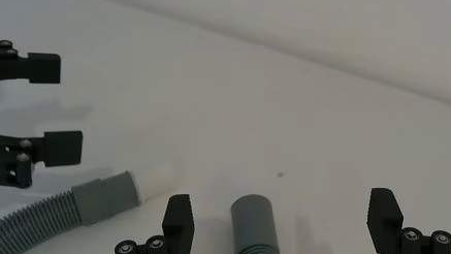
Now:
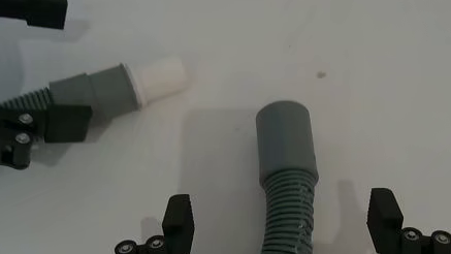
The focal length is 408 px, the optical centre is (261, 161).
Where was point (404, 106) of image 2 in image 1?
[347, 198]
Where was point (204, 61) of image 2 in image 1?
[189, 167]
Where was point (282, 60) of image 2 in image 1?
[250, 165]
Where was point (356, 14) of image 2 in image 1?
[307, 128]
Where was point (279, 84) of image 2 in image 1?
[248, 183]
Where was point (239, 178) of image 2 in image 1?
out of view
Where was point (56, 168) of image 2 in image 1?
out of view
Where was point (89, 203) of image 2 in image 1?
out of view
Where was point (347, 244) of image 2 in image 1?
out of view
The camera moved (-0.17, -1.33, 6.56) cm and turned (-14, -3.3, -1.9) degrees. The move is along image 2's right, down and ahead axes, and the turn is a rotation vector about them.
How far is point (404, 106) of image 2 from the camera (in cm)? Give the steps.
Same point in image 1: (347, 198)
Lens distortion: small
With the camera's turn undone = (347, 198) rotated by (14, 3.3, 1.9) degrees = (373, 101)
Shift in x = 373 - 404 = -31 px
Pixels from centre = 373 - 261 = 112 px
Depth = (focal length * move right - pixels from centre * move ahead) / shift = (408 * (-0.17) - 112 * 6.56) / (-31) = (-69.36 - 734.72) / (-31) = -804.08 / (-31) = 25.9 cm
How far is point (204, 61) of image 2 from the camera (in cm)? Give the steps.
Same point in image 1: (189, 167)
Lens distortion: small
With the camera's turn undone = (189, 167) rotated by (14, 3.3, 1.9) degrees = (213, 64)
Shift in x = 213 - 204 = 9 px, too small to triangulate
Depth by eye ~ 26.9 cm
